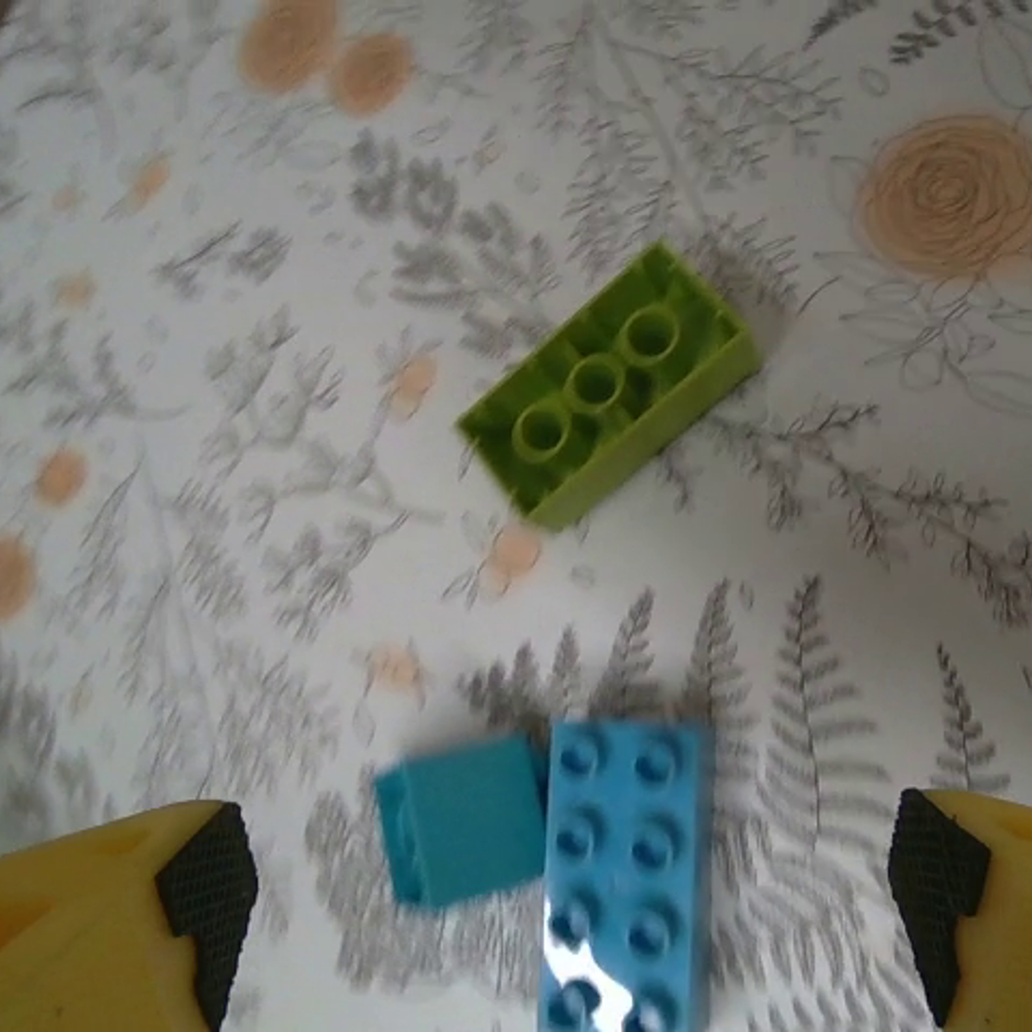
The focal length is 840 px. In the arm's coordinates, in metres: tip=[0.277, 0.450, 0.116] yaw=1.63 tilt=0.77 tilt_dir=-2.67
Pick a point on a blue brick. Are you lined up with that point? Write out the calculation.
Blue brick: at (628, 828)
Where the gripper would land if lowered straight down: (728, 781)
Gap right in the image: about -0.018 m
Gap up in the image: about -0.008 m
Image right, in the arm's axes = (cos(yaw), sin(yaw)) = (cos(1.63), sin(1.63)) = (-0.059, 0.998)
Image up, in the arm's axes = (-sin(yaw), cos(yaw)) = (-0.998, -0.059)
Move = gap right * image right + gap up * image up = -0.018 * (-0.059, 0.998) + (-0.008) * (-0.998, -0.059) = (0.009, -0.017) m
New position = tip + move = (0.277, 0.450) + (0.009, -0.017) = (0.286, 0.433) m
Distance to move = sqrt(0.009^2 + (-0.017)^2) = 0.019 m
Lined up (within 0.02 m)? 0.019 < 0.02, so yes
